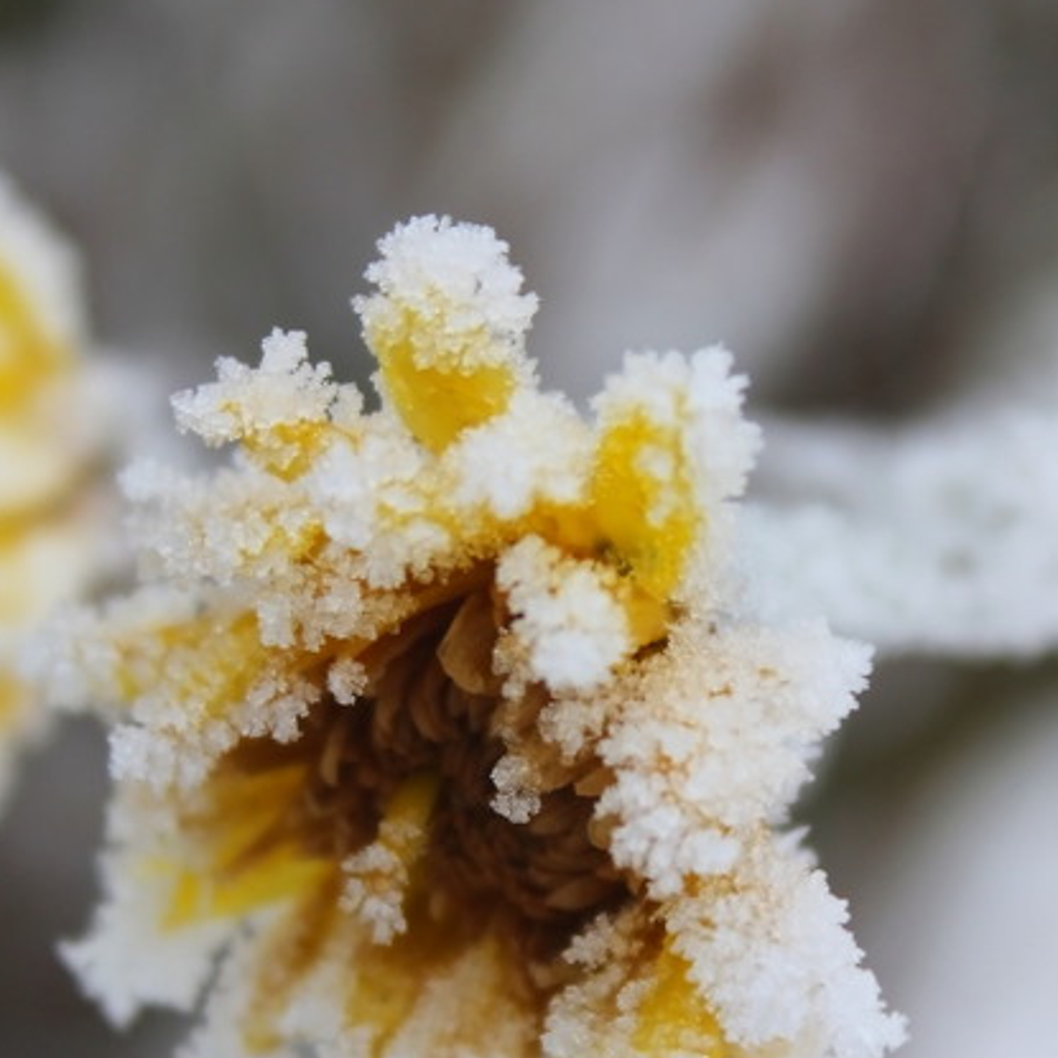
Q: What is the depth separation between the spot at pixel (544, 551) and the spot at pixel (1023, 600), the farther of the two?
A: 1.0 in
Q: Please estimate how far the spot at pixel (503, 926) lies from the brown flower center at (462, 755).
A: 0.3 in
Q: Judging from the image, how far is the spot at pixel (692, 613) from the spot at pixel (544, 551)?
A: 0.2 in
Q: Is the gap between the camera and the brown flower center at (462, 755) smaller than 2.2 in? Yes or no?
A: no
Q: how far away is the spot at pixel (692, 613) from the camera in this shot
A: 4.1 in
Q: What's the distance from my viewpoint to the spot at pixel (503, 926)?
A: 4.3 in
